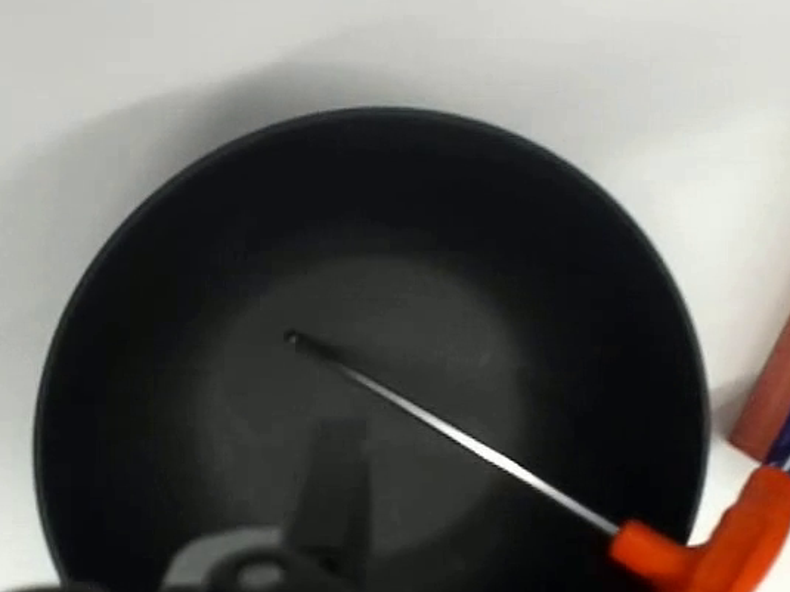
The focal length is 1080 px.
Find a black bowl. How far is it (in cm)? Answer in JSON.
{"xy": [368, 200], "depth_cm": 33.7}
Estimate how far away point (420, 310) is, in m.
0.354
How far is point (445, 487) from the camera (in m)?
0.364
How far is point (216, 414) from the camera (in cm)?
34.9
